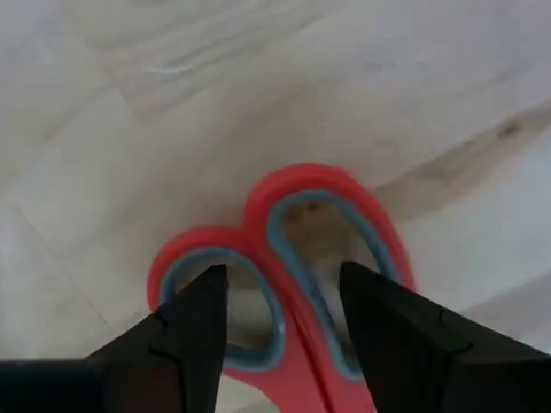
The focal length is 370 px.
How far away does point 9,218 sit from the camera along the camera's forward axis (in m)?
0.112

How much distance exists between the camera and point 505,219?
124 mm

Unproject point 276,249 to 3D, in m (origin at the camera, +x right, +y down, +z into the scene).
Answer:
(0.000, 0.013, 0.109)

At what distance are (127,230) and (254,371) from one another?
2.38 inches

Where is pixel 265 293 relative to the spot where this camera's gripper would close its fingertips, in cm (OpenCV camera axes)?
(-0.5, 0.6, 0.2)

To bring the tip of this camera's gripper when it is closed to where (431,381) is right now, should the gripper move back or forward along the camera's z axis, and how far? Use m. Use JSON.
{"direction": "back", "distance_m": 0.045}

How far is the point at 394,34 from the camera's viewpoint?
0.347 ft

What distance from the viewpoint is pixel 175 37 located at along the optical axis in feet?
0.332

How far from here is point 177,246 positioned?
0.366 ft

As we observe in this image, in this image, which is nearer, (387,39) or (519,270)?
(387,39)

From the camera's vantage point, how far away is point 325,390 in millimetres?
119

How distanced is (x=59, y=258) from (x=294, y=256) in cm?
7.7

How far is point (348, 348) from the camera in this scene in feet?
0.404

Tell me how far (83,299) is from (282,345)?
7.0 centimetres

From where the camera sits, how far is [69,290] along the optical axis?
0.397ft

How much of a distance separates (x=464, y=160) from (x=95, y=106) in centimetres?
11.2

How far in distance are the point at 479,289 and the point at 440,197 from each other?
0.123 ft

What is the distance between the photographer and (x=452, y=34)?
0.350 ft

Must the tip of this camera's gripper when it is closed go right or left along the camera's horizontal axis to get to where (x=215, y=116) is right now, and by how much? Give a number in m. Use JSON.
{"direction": "left", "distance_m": 0.020}

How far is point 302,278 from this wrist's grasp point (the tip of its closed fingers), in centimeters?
0.6

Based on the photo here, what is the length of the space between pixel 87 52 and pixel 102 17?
0.010m

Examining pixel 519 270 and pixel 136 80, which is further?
pixel 519 270

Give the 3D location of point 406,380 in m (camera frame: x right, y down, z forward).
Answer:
(0.025, 0.033, 0.072)

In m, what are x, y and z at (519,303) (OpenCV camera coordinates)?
(0.084, 0.034, 0.134)
